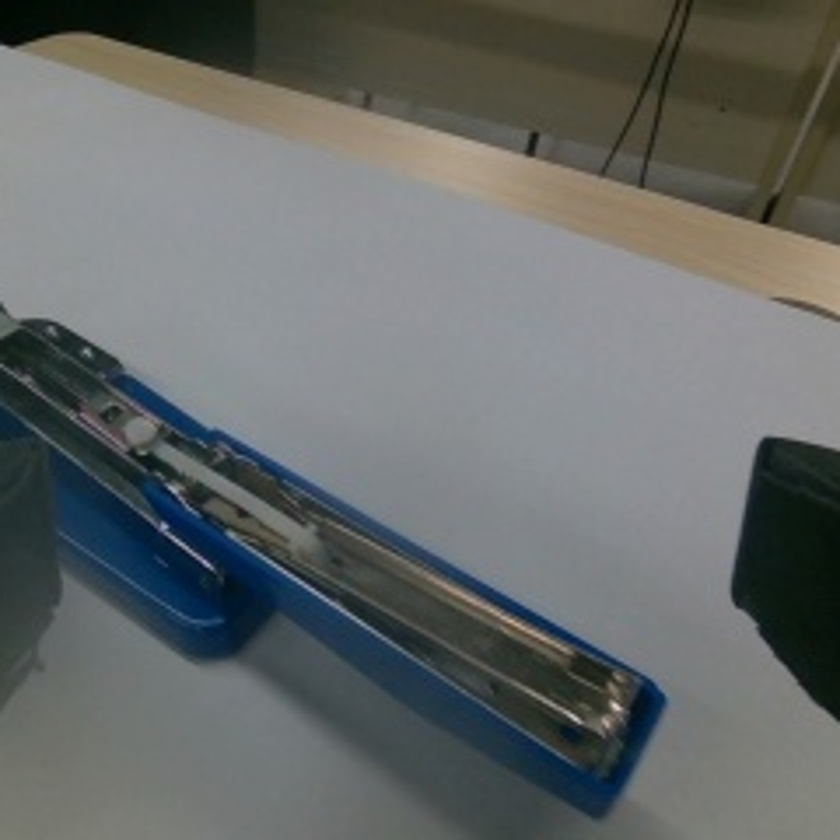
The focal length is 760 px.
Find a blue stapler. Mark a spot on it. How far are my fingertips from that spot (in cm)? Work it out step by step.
Where the fingertips would meet: pixel (384, 463), depth: about 11.2 cm
Blue stapler: pixel (208, 537), depth: about 16.6 cm
Ahead = object depth - fingertip depth = 16.6 - 11.2 = 5.4 cm
Right of the fingertips: about -3.4 cm
Down from the fingertips: about 1.9 cm
Straight-line distance = sqrt(ahead^2 + right^2 + down^2) = sqrt(5.4^2 + (-3.4)^2 + 1.9^2) = 6.7 cm
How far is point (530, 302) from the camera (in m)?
0.280
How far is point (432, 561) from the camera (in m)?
0.156
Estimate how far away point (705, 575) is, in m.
0.193
